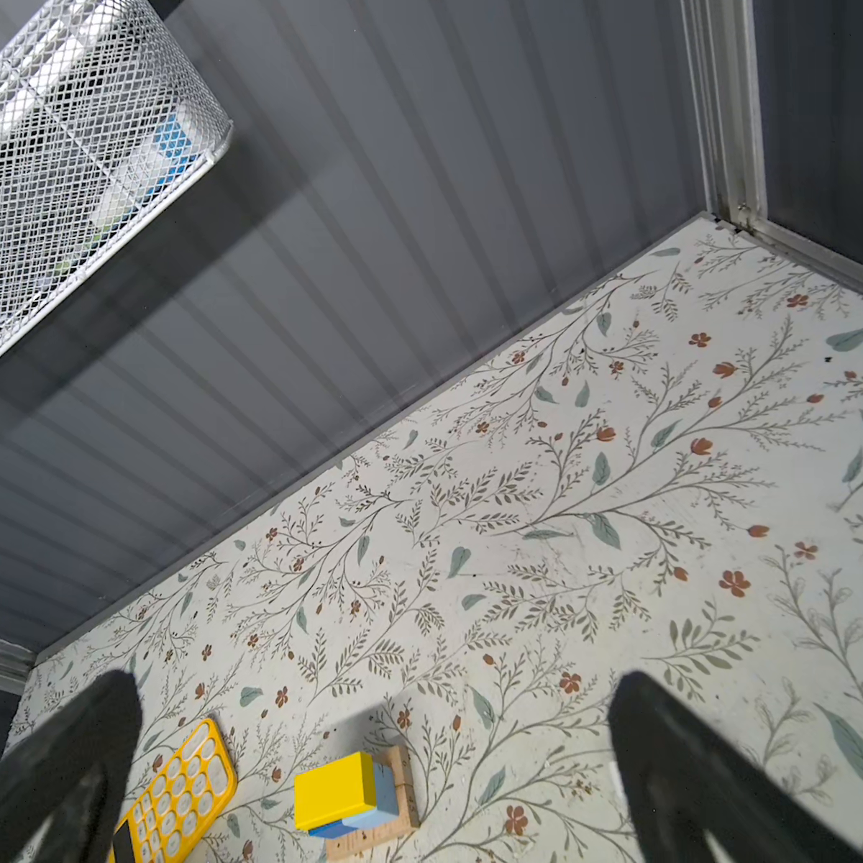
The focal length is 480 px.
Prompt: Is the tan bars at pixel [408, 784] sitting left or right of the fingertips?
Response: right

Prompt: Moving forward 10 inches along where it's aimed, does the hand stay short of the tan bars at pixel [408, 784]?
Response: No.

